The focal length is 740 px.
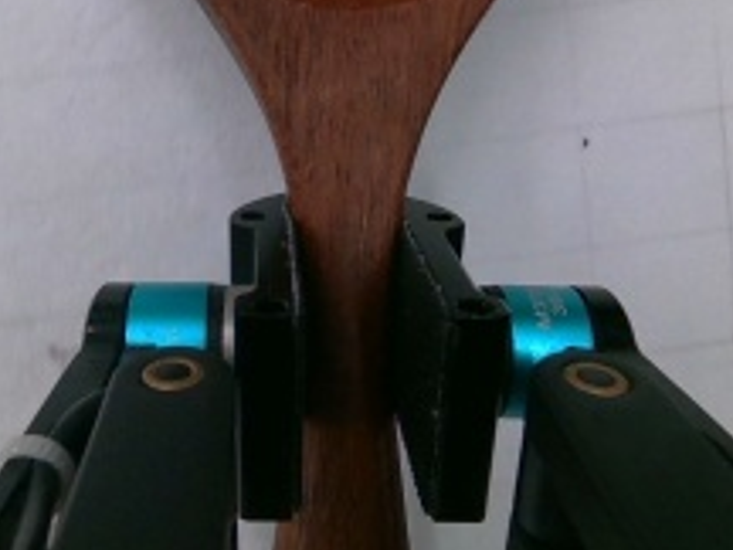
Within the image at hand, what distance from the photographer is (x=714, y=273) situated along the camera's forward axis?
0.133 metres

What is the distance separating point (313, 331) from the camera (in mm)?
85

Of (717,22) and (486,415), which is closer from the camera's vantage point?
(486,415)

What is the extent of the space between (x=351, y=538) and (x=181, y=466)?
3.5 centimetres

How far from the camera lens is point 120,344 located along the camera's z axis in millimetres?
72

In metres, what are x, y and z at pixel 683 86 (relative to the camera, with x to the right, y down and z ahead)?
(0.051, -0.031, 0.126)

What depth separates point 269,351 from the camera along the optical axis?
0.068 metres

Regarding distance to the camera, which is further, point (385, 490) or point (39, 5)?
point (39, 5)

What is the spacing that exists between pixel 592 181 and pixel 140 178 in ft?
0.244

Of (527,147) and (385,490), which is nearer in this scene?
(385,490)

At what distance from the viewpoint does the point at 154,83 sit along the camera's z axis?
0.374ft

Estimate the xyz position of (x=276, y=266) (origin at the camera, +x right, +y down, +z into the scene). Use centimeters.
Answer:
(-0.9, -0.1, 7.5)

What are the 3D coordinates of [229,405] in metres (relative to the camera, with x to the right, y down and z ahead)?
(-0.012, 0.011, 0.061)

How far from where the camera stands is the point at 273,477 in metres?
0.071

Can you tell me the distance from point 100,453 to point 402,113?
0.157 feet

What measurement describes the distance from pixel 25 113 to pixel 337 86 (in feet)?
0.200

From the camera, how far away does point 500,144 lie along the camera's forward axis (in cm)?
12.4

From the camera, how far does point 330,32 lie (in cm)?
7.9

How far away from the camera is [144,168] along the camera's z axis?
0.381 feet

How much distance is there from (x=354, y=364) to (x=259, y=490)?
0.019 m

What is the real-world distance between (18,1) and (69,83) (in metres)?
0.015
